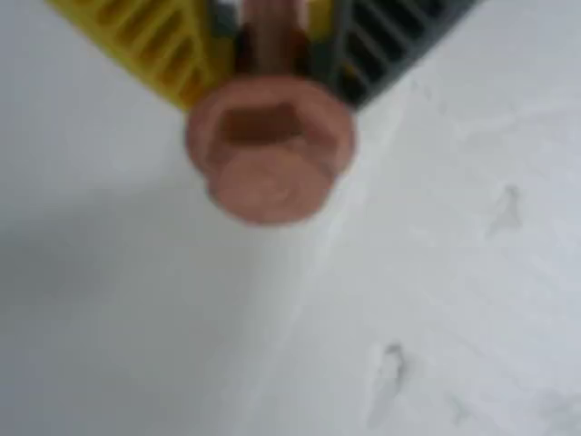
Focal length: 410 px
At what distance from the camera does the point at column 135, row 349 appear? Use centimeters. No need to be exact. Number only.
18
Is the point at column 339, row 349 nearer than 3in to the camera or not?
No
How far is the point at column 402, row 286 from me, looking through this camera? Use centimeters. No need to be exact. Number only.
17
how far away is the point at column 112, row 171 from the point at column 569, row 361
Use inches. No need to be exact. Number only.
8
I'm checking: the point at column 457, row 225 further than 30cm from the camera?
No
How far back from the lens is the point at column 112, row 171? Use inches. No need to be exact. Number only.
6
